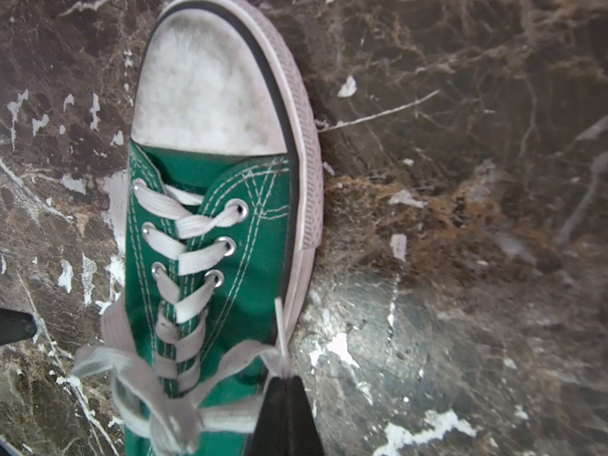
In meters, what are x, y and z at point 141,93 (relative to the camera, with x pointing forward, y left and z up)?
(0.114, 0.066, 0.051)

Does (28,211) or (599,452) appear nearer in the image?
(599,452)

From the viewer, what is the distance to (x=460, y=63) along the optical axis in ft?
0.38

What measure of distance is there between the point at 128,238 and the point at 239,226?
5.7 centimetres

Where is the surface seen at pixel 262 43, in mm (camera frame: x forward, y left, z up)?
(105, 15, 62)

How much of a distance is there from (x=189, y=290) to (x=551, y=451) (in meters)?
0.16

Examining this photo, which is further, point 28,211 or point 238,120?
point 28,211

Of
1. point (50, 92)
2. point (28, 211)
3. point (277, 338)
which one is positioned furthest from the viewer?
point (28, 211)

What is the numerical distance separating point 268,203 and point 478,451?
14.1 cm

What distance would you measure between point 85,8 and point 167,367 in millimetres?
195

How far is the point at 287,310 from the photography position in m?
0.13

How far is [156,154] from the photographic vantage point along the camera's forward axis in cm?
11.8

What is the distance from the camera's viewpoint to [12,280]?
9.13 inches

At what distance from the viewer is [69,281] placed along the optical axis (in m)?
0.21

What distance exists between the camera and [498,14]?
11.0 cm

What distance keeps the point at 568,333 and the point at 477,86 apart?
0.313ft

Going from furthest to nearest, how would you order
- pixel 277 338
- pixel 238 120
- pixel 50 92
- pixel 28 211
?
1. pixel 28 211
2. pixel 50 92
3. pixel 277 338
4. pixel 238 120

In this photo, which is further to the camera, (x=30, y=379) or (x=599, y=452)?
(x=30, y=379)

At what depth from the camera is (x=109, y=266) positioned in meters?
0.19

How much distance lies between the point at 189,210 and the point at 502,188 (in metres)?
0.13

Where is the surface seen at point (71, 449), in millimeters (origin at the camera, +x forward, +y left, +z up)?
(244, 205, -182)

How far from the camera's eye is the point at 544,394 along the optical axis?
0.13 m

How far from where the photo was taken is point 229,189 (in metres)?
0.11
